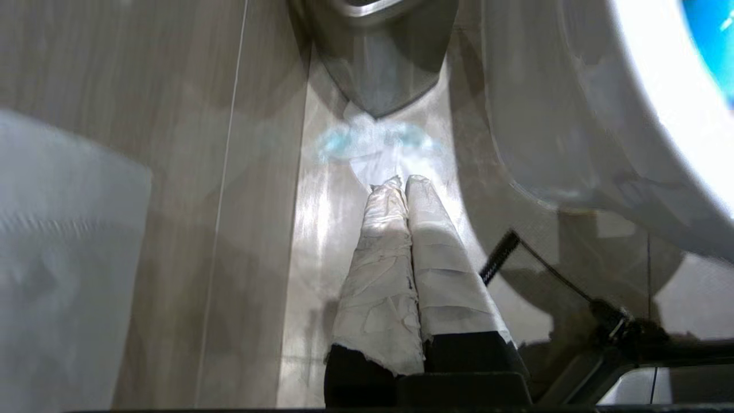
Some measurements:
(1) In terms of distance from the camera, does the point at (191,285) exceed the point at (399,139)?
Solution: No.
(2) The bowl at (574,115) to the point at (662,50), how far in m? A rough figure will do.
Solution: Approximately 0.12 m.
(3) Which sits in front relative to the camera, the bowl at (574,115) or the point at (662,50)?
Solution: The point at (662,50).
(4) What's the distance from my viewpoint to the point at (471,38) in m? A rough figure will do.
Solution: Approximately 0.67 m.
(5) How far are the point at (471,38) and the point at (191,285) from each other in m? A rough figure will do.
Solution: Approximately 0.62 m.
(6) how far past the point at (632,20) is the point at (526,158), depth-wise
Measure in m. A rough figure will do.
Solution: Approximately 0.31 m.
(7) What depth does the camera see the point at (601,23) at in m? A rough figure will do.
Solution: Approximately 0.26 m.
